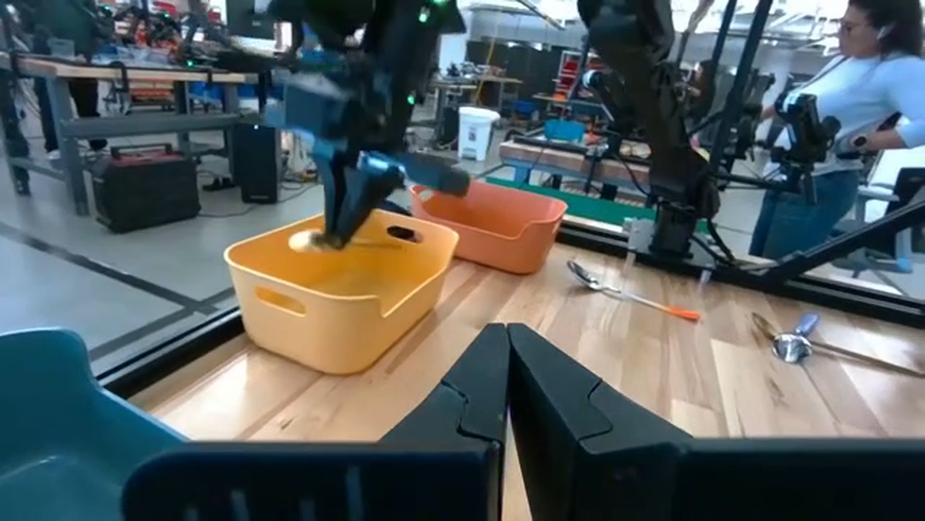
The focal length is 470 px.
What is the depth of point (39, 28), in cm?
272.2
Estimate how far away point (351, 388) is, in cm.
36.6
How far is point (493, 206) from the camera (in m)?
0.723
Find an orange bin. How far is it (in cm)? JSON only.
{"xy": [506, 219], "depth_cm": 71.8}
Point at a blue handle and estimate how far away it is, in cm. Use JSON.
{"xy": [807, 323], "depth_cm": 57.2}
